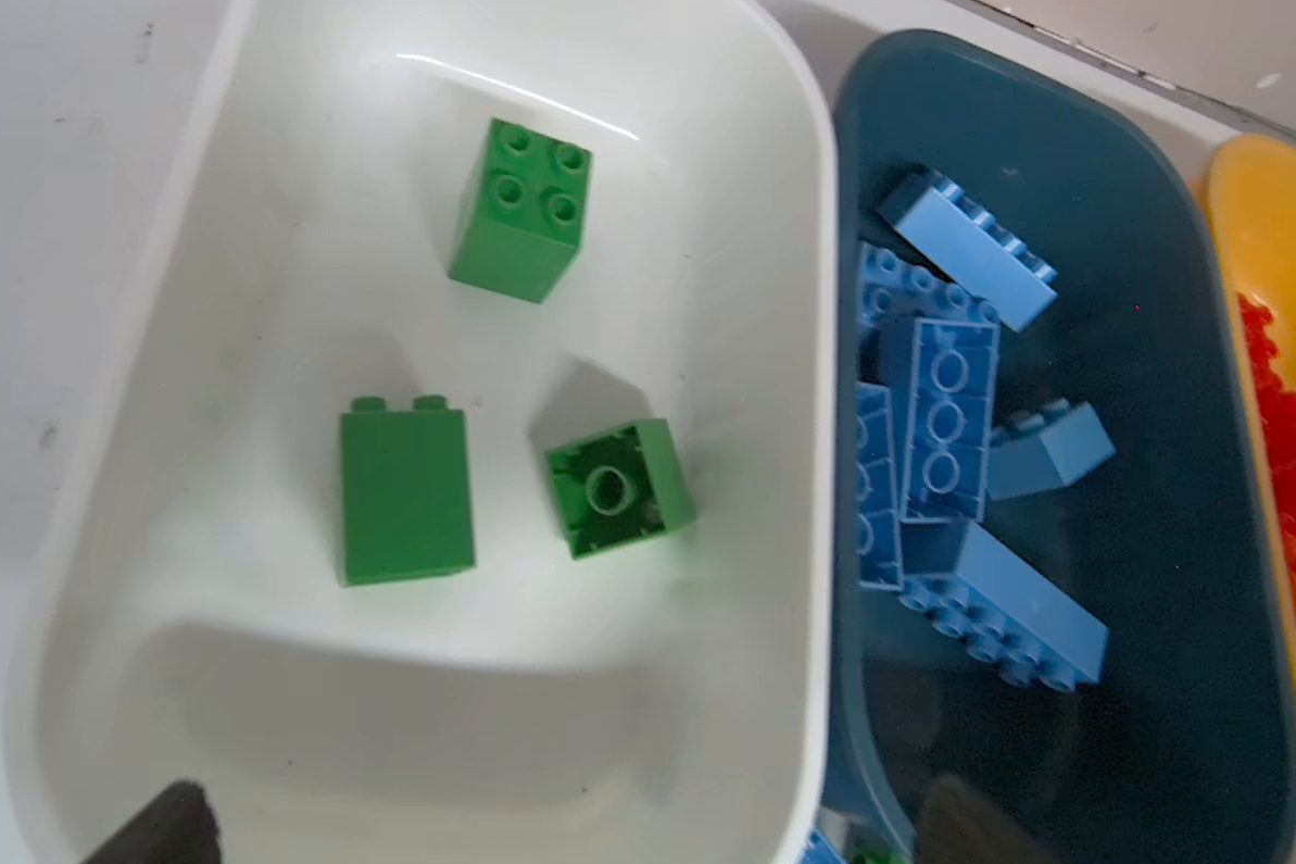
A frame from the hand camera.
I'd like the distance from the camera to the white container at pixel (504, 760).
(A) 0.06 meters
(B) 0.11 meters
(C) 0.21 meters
(C)
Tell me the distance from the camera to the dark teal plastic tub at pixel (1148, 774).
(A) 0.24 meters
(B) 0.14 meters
(A)
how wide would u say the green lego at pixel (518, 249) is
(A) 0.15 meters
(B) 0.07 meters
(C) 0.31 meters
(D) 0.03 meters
(D)
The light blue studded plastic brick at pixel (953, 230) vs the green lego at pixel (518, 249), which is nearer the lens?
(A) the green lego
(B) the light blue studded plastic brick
(A)
